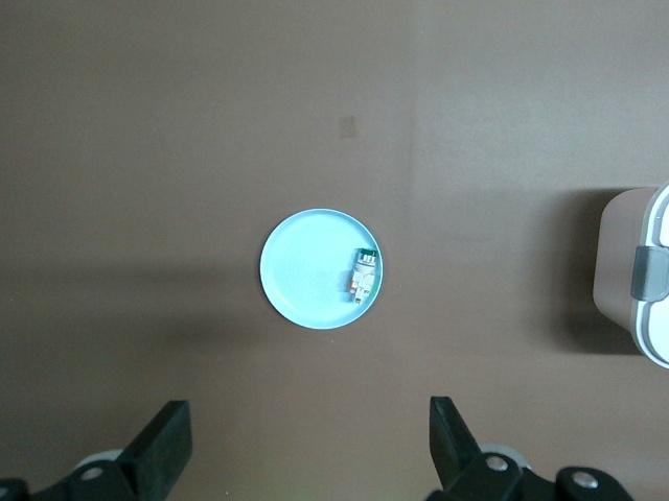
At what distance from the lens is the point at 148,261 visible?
636 mm

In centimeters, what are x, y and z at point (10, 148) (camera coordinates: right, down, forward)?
(-50.3, -16.3, 61.7)

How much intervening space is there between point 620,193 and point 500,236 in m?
0.186

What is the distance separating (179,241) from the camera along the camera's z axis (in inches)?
24.79

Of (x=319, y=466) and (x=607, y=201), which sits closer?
(x=607, y=201)

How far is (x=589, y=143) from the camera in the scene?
0.589 m

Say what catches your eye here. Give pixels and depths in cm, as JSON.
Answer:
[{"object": "white box", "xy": [637, 271], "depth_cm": 47.2}, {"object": "light blue plate", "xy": [309, 271], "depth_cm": 62.7}]

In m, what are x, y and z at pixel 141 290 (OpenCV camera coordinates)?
(-0.314, 0.057, 0.643)

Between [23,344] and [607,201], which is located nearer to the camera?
[607,201]

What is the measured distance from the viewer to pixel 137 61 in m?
0.592

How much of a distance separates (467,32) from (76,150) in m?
0.607

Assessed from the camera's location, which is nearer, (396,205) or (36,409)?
(396,205)

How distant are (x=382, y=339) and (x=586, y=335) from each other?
0.321 m

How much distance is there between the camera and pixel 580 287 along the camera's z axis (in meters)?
0.620

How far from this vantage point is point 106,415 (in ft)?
2.224

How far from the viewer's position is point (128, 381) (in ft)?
2.189

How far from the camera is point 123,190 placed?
62.1cm

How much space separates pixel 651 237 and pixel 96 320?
789 mm
